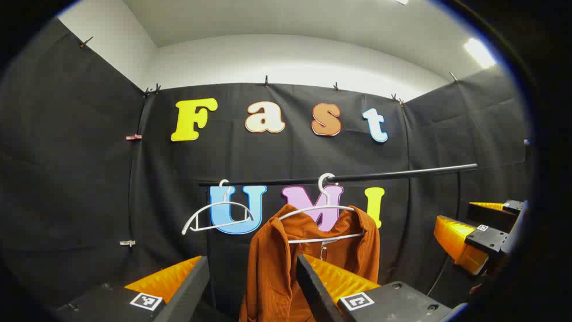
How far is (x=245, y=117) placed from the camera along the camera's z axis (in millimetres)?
1071

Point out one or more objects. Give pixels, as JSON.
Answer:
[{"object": "rust shirt", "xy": [282, 274]}]

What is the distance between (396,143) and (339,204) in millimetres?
681

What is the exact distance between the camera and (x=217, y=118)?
104.3 centimetres

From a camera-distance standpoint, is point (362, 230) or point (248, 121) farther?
point (248, 121)

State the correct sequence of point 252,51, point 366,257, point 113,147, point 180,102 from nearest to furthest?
point 366,257 → point 113,147 → point 180,102 → point 252,51

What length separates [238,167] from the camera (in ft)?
3.254

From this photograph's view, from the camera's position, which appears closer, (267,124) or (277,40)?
(267,124)

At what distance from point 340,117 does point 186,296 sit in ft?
4.043

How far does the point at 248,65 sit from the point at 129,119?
1024 mm

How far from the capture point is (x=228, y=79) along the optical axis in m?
1.217

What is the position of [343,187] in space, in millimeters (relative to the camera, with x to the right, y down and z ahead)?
(335, 164, 1018)

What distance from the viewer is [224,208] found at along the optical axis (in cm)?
90.6

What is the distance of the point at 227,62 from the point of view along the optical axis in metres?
1.317

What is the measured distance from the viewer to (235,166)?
0.992m

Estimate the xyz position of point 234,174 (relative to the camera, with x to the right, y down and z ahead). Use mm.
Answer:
(-279, 84, 980)

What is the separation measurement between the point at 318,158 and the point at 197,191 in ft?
2.354

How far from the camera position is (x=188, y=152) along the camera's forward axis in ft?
3.163
